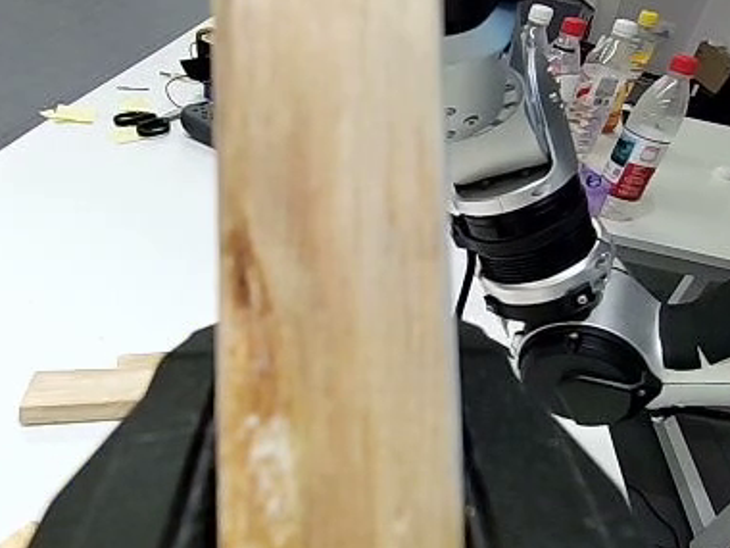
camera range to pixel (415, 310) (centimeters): 6.0
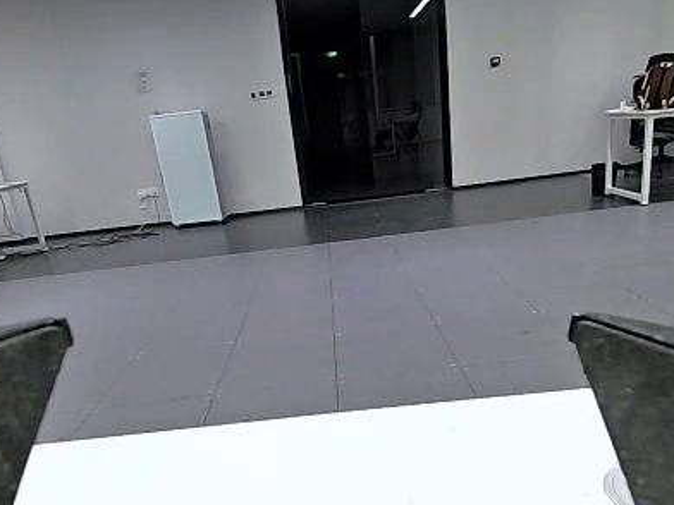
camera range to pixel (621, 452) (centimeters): 8.0
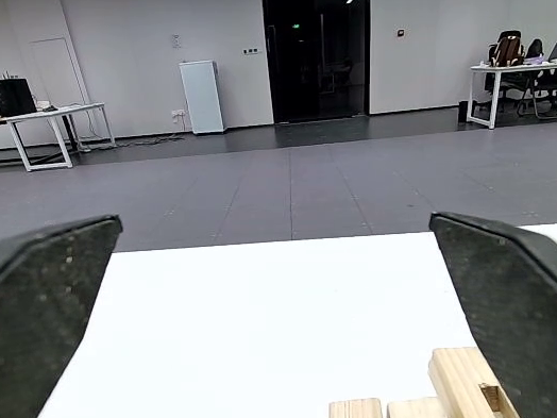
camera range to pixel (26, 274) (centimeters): 6.5
